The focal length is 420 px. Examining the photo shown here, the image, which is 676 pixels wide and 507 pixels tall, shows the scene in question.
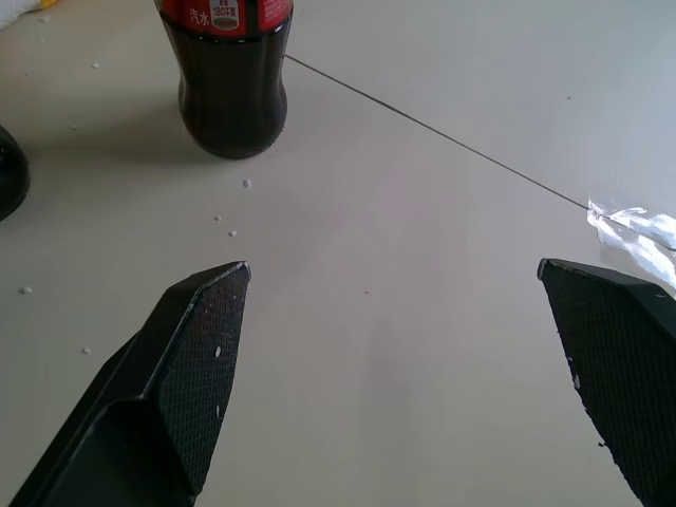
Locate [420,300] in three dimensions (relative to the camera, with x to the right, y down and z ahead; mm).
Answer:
(42, 24, 205)

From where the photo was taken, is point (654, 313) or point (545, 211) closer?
point (654, 313)

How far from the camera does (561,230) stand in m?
0.248

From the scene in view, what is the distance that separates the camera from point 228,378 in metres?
0.084

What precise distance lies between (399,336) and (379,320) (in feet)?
0.039

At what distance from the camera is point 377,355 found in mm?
188

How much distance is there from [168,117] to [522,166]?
21.7cm

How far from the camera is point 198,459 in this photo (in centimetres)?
6.7

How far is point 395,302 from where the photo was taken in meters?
0.203

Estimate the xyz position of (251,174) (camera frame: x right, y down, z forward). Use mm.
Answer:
(-45, -42, 225)

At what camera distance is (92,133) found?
21.7 cm

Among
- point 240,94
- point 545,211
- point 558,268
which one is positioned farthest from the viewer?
point 545,211

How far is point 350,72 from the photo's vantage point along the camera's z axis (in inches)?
10.83

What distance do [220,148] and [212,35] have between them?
0.067m

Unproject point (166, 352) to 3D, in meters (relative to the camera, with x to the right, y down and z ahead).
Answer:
(-0.025, 0.015, 0.062)

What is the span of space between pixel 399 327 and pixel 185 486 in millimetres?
143

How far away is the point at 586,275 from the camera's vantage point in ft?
0.269

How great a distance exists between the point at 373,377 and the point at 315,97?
17.2cm

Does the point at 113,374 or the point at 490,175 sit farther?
the point at 490,175

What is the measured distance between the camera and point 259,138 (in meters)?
0.225

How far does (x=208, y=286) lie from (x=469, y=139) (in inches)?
9.22

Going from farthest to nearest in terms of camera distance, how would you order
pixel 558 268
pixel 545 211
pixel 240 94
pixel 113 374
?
1. pixel 545 211
2. pixel 240 94
3. pixel 558 268
4. pixel 113 374

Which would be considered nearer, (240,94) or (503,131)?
(240,94)
